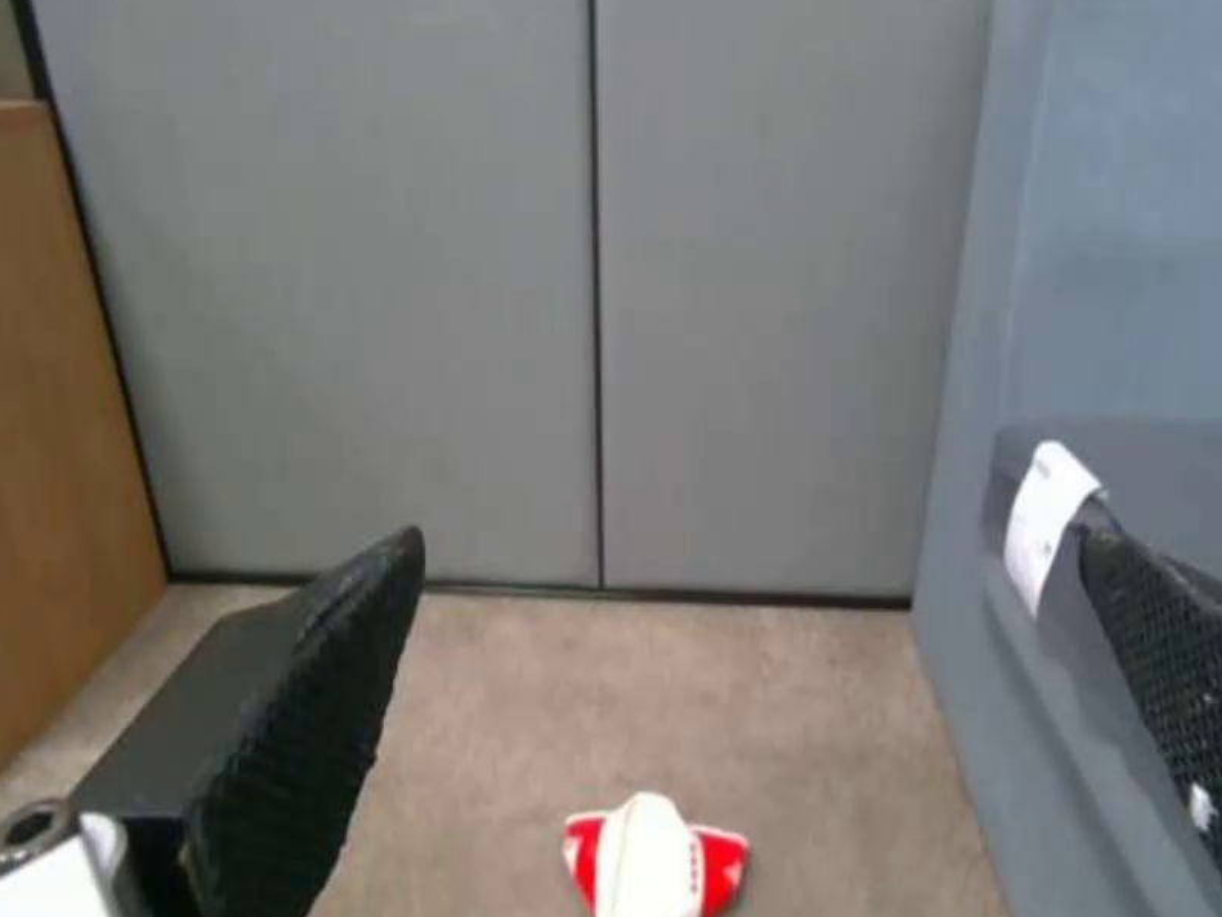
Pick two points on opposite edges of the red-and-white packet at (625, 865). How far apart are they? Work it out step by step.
Physical size ≈ 14.5 cm
Endpoints: (565, 835), (719, 913)
Apparent size = √((719 − 565)² + (913 − 835)²) = 173 px
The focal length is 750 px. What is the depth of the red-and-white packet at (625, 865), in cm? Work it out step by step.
Depth = focal length × physical size / apparent size = 750 × 14.5 / 173 = 62.9 cm
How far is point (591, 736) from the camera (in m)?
0.82
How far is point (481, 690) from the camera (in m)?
0.87
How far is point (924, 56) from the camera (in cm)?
76.6
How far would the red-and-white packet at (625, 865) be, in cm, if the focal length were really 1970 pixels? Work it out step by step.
Depth = focal length × physical size / apparent size = 1970 × 14.5 / 173 = 165.1 cm
